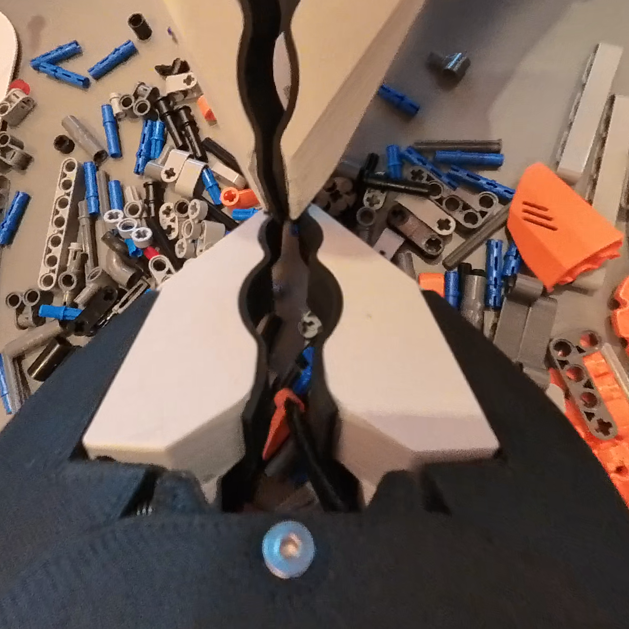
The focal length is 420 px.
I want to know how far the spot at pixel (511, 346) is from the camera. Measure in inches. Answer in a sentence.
The range from the camera to the spot at pixel (511, 346) is 5.6 inches.
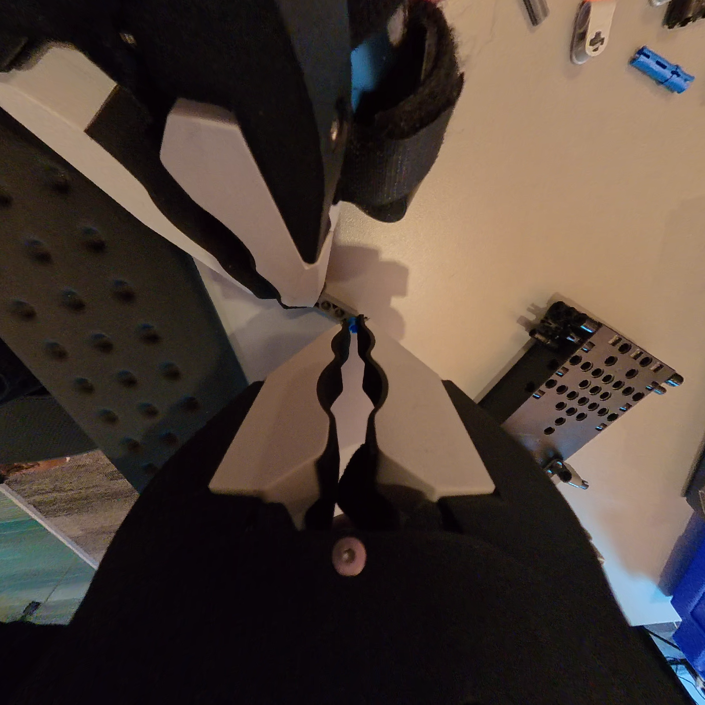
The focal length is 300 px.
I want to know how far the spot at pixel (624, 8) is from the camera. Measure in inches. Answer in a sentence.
The range from the camera to the spot at pixel (624, 8) is 4.1 inches.
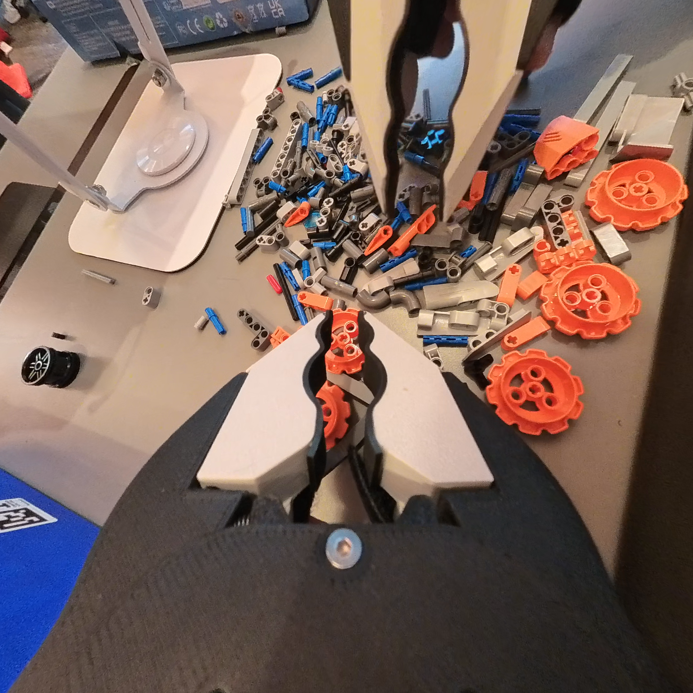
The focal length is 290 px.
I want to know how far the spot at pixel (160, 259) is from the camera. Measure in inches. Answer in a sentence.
The range from the camera to the spot at pixel (160, 259) is 9.3 inches.
